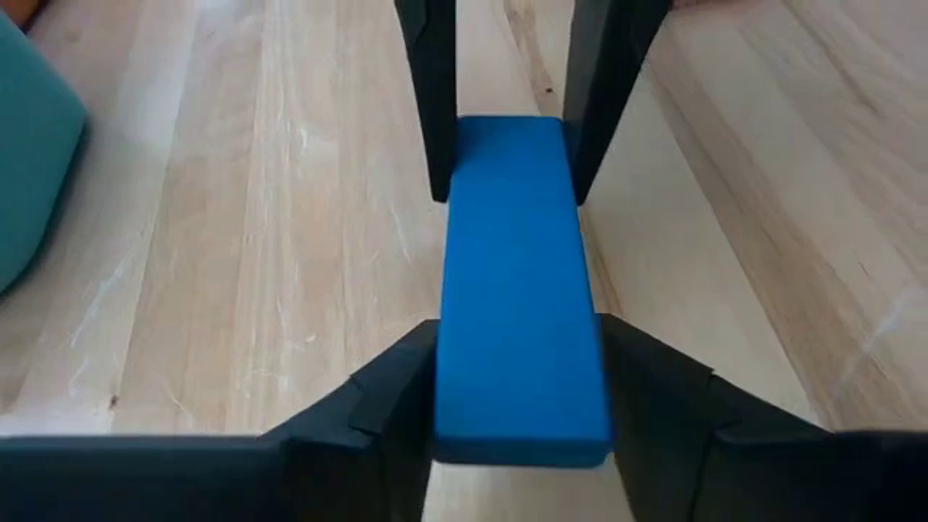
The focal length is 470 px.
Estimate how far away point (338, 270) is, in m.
0.186
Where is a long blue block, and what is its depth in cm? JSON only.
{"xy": [519, 383], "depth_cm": 8.0}
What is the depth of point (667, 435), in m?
0.070
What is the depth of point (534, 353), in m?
0.083
